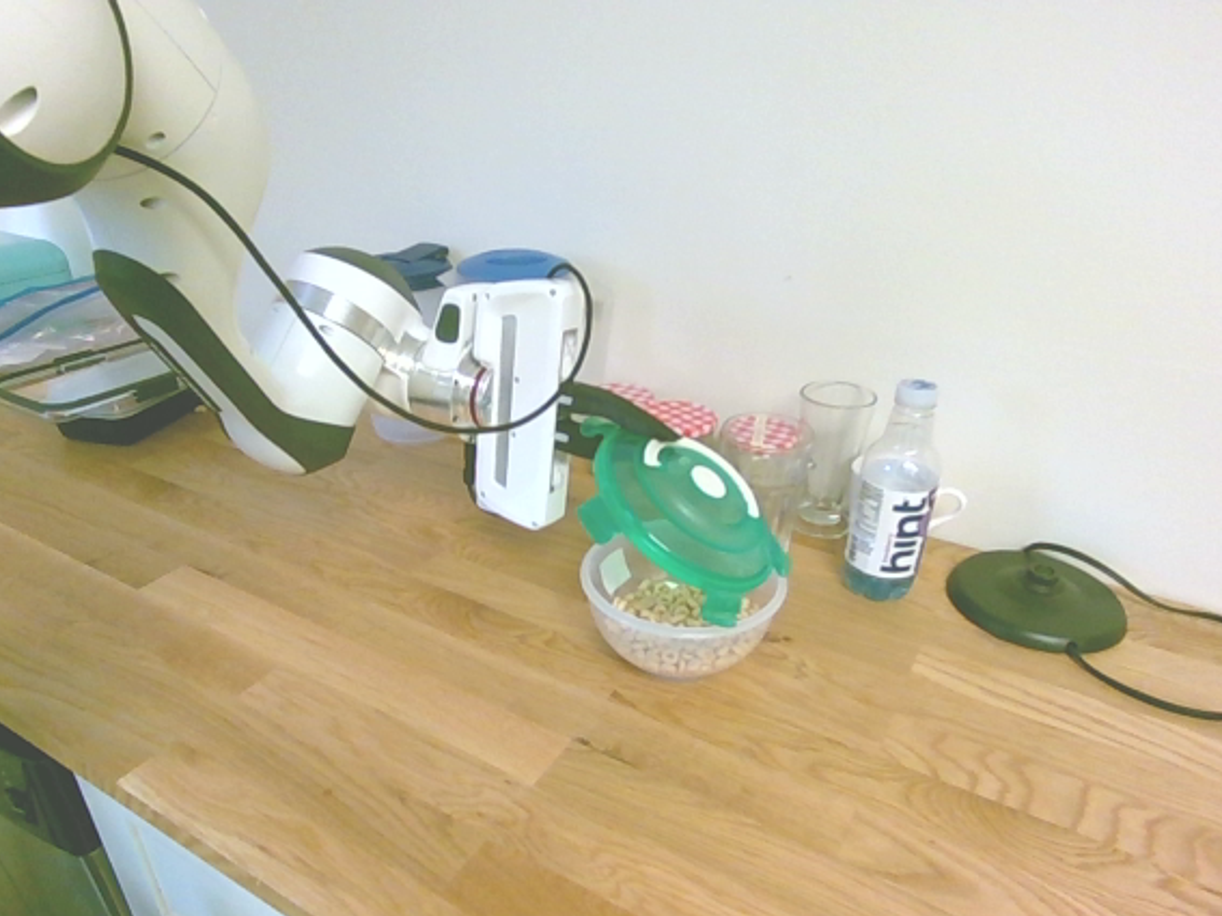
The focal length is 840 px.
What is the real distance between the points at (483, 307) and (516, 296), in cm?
3.0
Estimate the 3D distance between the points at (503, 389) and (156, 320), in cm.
26.9
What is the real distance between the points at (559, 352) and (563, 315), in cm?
2.8
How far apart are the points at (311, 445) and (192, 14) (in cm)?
27.9
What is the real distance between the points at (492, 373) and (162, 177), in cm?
29.7
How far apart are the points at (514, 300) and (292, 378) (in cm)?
17.4
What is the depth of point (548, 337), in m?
0.639
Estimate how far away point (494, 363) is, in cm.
67.2
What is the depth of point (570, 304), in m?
0.637
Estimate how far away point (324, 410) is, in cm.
62.3
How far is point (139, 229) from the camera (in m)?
0.440
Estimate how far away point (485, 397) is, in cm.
67.8
